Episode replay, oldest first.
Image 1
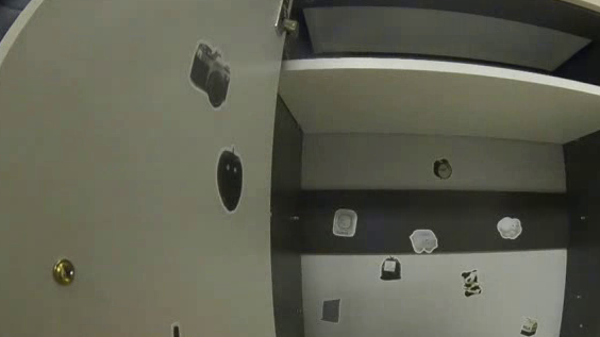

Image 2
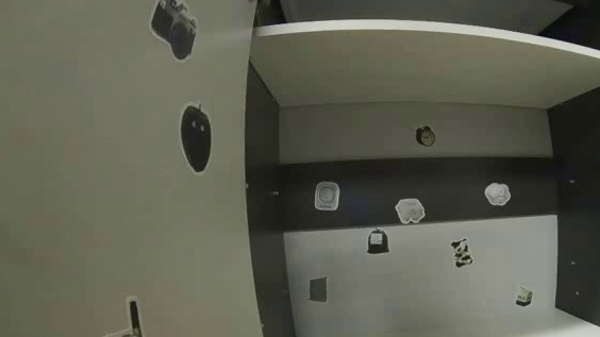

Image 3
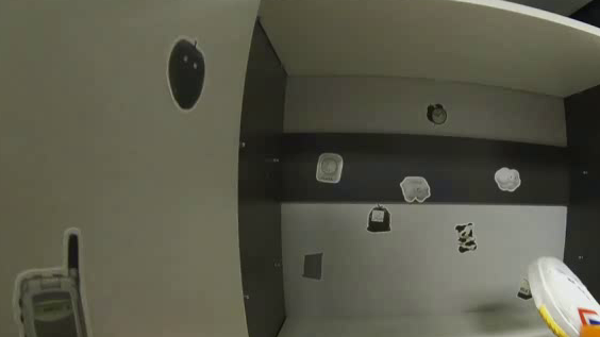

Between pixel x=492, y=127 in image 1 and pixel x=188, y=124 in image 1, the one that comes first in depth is pixel x=188, y=124 in image 1.
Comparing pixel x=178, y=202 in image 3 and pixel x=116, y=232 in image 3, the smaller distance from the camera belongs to pixel x=116, y=232 in image 3.
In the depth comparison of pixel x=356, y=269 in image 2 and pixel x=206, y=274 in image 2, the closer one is pixel x=206, y=274 in image 2.
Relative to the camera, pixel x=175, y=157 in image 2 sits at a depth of 16 cm.
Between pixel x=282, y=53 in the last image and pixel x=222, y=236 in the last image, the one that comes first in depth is pixel x=222, y=236 in the last image.
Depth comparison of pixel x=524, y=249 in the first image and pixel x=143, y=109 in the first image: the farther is pixel x=524, y=249 in the first image.
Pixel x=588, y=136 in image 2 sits 37 cm from the camera.
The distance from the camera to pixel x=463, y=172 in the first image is 50 cm.
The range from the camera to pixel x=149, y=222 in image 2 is 13 cm.
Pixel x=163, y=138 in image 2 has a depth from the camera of 15 cm.
